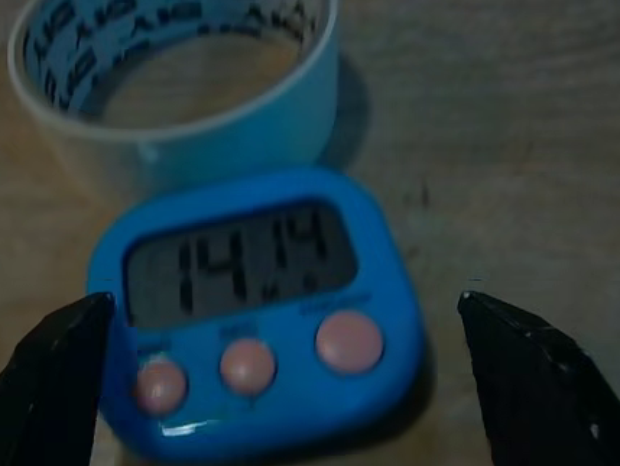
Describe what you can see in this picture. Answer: A blue digital device with three pink buttons sits beside a roll of tape on a wood-grain surface, with dark gripper tips at both sides of the view.
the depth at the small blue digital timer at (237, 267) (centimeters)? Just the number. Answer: 12.4
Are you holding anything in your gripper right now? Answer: No, my gripper's jaws are open and don't seem to be holding anything.
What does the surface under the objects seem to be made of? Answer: It looks like wood, or something with a wood-grain finish.
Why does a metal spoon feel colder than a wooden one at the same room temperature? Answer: Metal conducts heat away from your hand faster than wood does.
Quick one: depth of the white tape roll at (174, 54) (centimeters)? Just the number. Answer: 18.8
